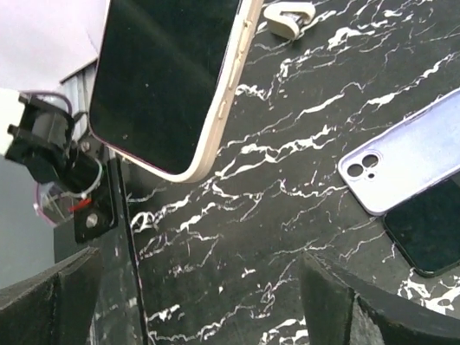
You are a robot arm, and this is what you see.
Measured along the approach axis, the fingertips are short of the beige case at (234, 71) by 1.8 inches.
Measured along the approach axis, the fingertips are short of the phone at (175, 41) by 2.7 inches.
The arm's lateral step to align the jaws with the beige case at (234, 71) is 0.6 inches right.
